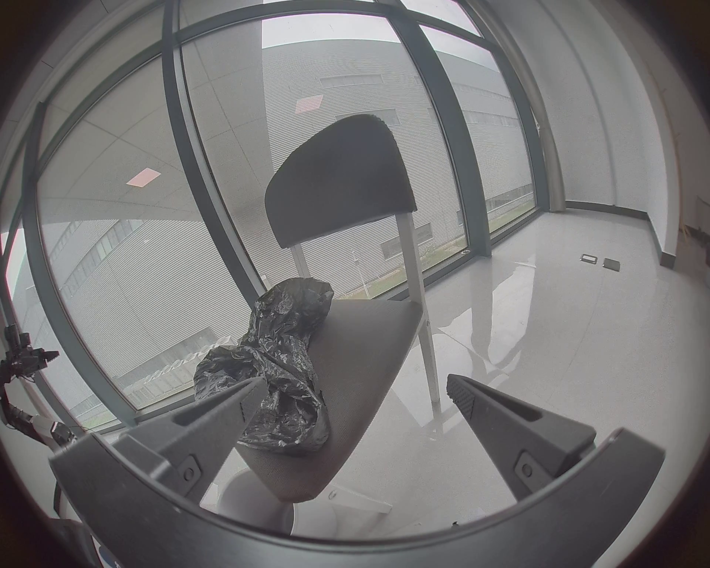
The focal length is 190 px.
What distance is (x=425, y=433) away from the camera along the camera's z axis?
18.38 inches

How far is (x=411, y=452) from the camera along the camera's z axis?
432mm

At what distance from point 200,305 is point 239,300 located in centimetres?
22.2

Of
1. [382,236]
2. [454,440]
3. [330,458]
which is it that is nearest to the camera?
[330,458]

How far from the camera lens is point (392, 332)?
0.29m

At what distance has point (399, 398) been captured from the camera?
24.15 inches

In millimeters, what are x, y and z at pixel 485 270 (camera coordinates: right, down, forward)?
(854, -94, 1092)

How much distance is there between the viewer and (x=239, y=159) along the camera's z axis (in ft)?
2.36

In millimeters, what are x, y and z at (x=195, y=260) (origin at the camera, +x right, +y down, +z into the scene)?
(-783, -125, 780)

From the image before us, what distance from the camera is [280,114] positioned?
71.6 cm

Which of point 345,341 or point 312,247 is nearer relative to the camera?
point 345,341

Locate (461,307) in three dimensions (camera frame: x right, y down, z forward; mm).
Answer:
(551, 111, 897)

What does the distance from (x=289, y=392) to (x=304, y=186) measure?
37.2 cm

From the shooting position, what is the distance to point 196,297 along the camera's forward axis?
0.82 m

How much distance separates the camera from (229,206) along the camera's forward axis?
76.4 centimetres

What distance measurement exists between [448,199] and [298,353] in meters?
1.36

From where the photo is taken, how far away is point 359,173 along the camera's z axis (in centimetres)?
29.1

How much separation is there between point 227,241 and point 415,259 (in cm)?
71.8

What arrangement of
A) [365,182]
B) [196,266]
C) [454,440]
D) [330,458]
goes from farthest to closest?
1. [196,266]
2. [454,440]
3. [365,182]
4. [330,458]

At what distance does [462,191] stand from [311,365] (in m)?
1.44

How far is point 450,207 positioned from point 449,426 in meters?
1.27

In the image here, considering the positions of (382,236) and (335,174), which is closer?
(335,174)

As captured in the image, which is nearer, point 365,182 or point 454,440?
point 365,182
